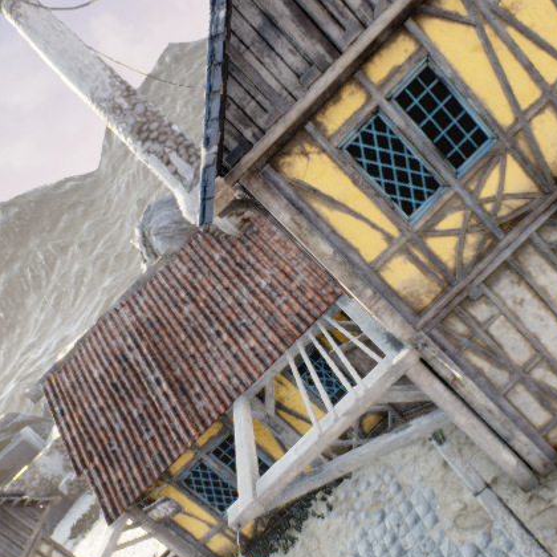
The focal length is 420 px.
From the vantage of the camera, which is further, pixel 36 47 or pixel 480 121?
pixel 36 47

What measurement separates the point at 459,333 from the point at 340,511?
4962 mm

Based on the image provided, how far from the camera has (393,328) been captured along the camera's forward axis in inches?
217

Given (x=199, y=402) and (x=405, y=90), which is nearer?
(x=405, y=90)

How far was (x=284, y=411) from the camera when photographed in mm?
8998

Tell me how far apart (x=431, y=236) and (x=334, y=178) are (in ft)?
4.64

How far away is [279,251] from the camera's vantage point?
898cm

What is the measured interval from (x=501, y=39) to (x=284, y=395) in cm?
699

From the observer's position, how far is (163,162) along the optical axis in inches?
359

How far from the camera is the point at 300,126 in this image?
474cm

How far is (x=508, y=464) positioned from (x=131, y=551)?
1253 centimetres

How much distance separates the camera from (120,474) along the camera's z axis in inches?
347

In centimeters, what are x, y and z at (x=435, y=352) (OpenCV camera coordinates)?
(200, 93, 566)

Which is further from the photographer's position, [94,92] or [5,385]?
[5,385]

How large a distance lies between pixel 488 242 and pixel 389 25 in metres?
2.82

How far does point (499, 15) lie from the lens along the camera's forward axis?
4.79m

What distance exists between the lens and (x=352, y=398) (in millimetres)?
5771

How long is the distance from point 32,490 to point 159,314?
19.5 meters

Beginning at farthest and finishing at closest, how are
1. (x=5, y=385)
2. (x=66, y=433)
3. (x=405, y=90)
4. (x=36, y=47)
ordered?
(x=5, y=385), (x=66, y=433), (x=36, y=47), (x=405, y=90)

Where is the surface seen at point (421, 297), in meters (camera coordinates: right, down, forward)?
(1.76, 0.22, 5.45)

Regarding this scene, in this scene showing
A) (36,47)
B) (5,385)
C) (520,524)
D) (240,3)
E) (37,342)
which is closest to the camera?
(240,3)

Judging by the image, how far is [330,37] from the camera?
436cm

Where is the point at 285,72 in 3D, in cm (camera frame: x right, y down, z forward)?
(7, -220, 439)
